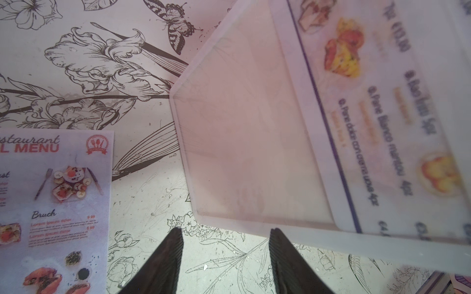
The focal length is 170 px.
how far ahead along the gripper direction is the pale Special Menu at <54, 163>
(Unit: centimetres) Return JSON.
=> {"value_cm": 7.9}
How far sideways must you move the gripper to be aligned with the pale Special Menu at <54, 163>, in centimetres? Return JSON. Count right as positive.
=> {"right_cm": -17.6}
